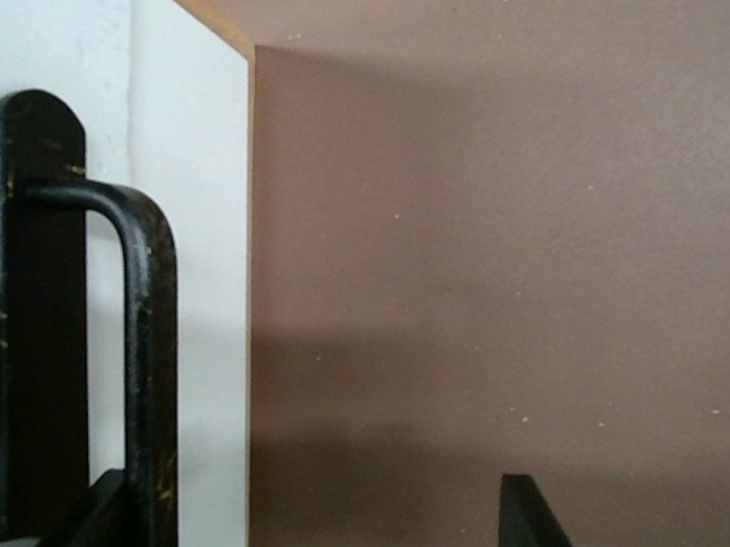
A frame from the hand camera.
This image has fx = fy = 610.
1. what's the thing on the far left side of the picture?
it's a black handle with a curved bar.
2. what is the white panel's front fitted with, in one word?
handle
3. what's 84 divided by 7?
it's 12
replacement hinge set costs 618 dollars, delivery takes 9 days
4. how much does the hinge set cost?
618 dollars
5. Depth to the handle at x=143, y=414, please. (Unit: centimeters) Format: JSON
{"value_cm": 13.3}
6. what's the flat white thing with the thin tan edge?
it looks like a white panel, maybe a door or drawer front.
7. Camera distance of pixel x=411, y=79 in centimeters? Format: JSON
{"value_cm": 28.0}
